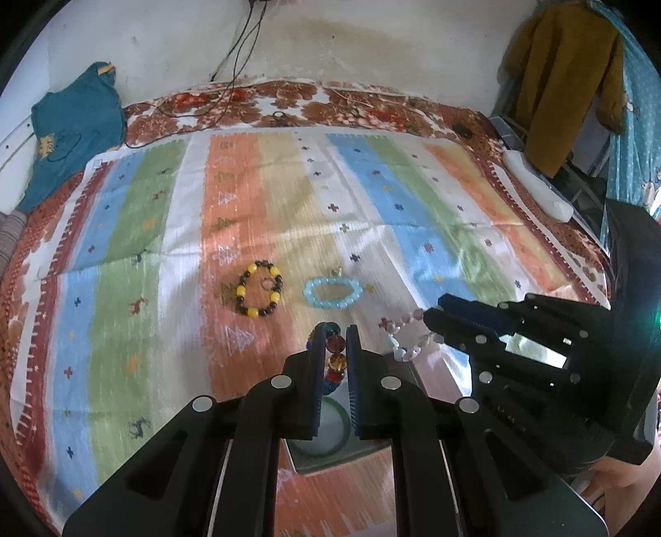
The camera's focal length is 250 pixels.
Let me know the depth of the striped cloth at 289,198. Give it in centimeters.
The camera is 44.1 centimeters from the striped cloth at 289,198.

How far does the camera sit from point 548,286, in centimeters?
Roughly 45.3 centimeters from the viewpoint.

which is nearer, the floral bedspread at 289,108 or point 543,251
Point 543,251 is nearer the lens.

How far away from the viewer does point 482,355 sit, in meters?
Close to 0.111 meters.

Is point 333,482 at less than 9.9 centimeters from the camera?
no

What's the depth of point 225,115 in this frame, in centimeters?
The camera is 61.2 centimeters from point 225,115.

